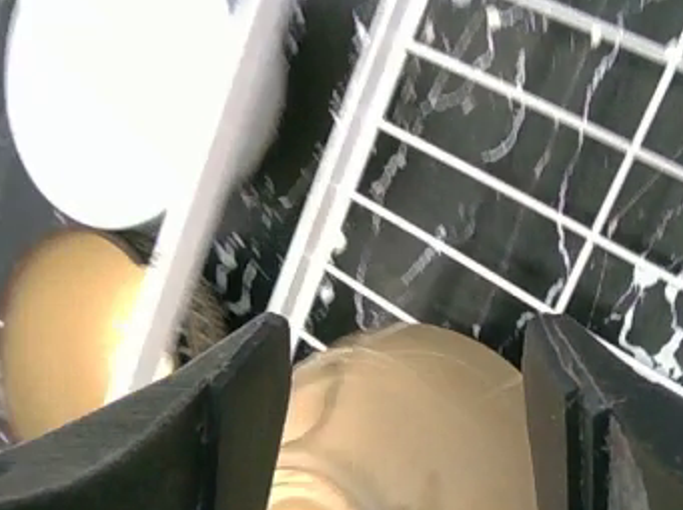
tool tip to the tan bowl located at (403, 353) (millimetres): 74
